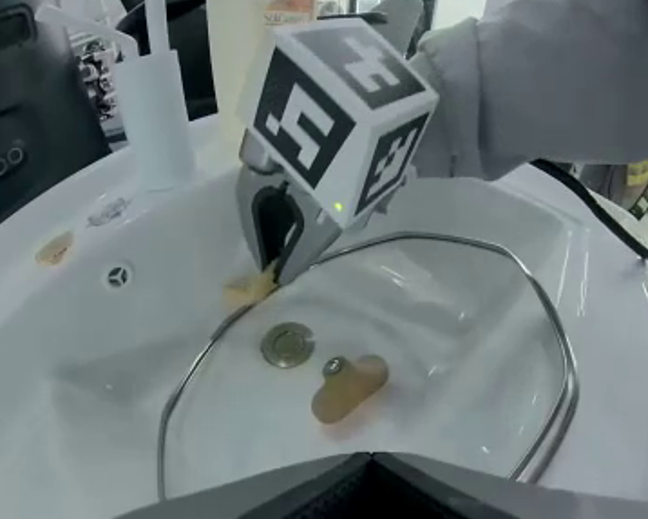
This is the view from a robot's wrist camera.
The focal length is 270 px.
> Can you tell how far the sponge near (250, 288) is from the camera? Report lengths in inches.
10
> Could you figure out which of pixel (172, 337) and pixel (406, 192) is farther away?
pixel (406, 192)
> How far back from the lens is pixel (125, 362)? Report lengths in inches.
9
> Does the gap between the lens and pixel (210, 272) exceed 5in?
Yes
> i need the depth for pixel (402, 422)
Report lengths in inches.
8
> What depth does the camera see pixel (152, 113) at? Report lengths in inches.
8
